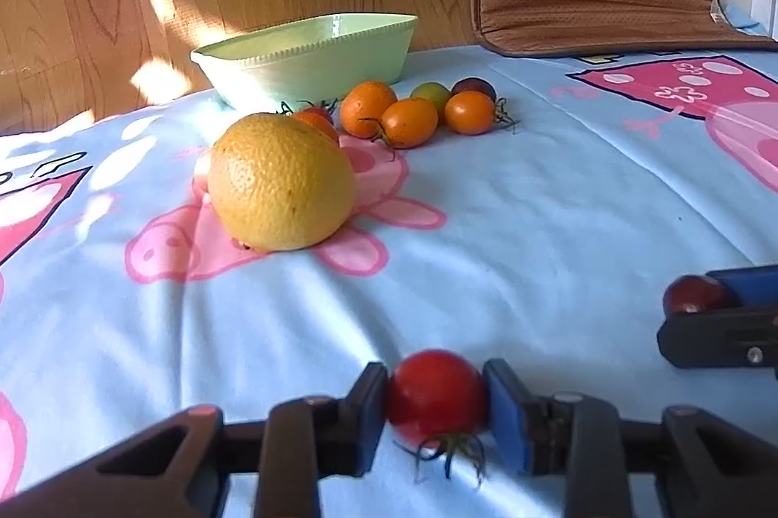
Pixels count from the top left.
the orange tomato at (x=470, y=111) how wide
Report lengths in inches.
Answer: 1.2 inches
What's the distance from my viewpoint to the light green bowl (inches)?
Answer: 14.4 inches
How much distance separates the camera from the orange tomato at (x=470, y=111) (inches)?
Answer: 12.3 inches
Judging from the image, how far is the red tomato at (x=435, y=397) from the blue cartoon-print cloth at (x=60, y=294) (inches)?
Answer: 8.0 inches
